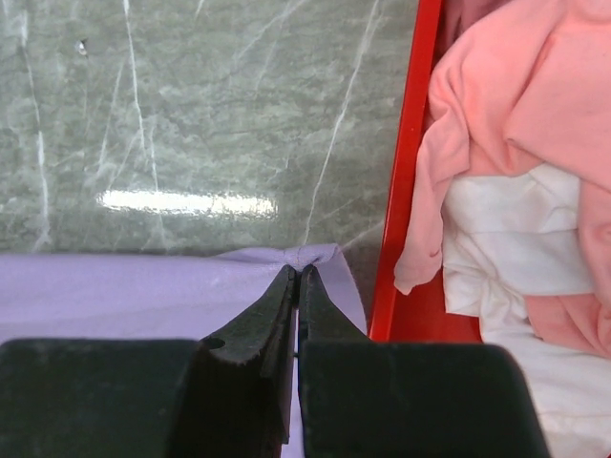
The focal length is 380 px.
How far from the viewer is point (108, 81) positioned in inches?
13.10

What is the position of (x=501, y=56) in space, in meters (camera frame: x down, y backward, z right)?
(-0.106, -0.230, 0.117)

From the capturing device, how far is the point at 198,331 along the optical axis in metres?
0.311

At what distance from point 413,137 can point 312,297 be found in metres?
0.167

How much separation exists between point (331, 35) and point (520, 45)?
15.1cm

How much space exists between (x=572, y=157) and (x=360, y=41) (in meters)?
0.186

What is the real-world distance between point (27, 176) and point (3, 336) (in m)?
0.148

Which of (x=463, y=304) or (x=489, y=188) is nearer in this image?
(x=489, y=188)

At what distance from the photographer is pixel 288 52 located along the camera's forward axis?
12.54 inches

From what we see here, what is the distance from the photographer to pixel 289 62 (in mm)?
319

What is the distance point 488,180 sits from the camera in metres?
0.260

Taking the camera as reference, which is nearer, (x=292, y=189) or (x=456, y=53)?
(x=456, y=53)

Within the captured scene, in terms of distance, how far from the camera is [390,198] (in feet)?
0.797

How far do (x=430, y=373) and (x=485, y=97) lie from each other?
0.246m

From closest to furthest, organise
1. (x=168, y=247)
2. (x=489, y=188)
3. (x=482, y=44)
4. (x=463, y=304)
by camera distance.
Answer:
(x=482, y=44) < (x=489, y=188) < (x=463, y=304) < (x=168, y=247)

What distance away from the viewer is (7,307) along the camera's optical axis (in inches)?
13.17

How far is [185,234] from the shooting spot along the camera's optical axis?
0.331 m

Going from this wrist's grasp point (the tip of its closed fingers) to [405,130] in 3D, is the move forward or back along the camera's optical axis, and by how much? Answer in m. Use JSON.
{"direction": "forward", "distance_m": 0.090}

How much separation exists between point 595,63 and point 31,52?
44.2cm

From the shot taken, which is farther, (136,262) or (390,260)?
(136,262)

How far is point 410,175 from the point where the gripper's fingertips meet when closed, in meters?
0.124

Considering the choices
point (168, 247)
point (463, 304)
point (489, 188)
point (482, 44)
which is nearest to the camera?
point (482, 44)

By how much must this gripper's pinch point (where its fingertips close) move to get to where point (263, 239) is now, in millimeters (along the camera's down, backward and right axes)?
(-8, -176, -38)

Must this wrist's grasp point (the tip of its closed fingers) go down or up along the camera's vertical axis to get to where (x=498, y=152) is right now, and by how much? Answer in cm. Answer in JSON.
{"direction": "up", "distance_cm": 6.7}

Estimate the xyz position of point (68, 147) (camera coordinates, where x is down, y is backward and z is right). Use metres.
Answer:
(-0.073, -0.338, -0.223)

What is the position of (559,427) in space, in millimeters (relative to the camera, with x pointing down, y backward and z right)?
(162, -298, 199)

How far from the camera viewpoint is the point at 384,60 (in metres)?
0.312
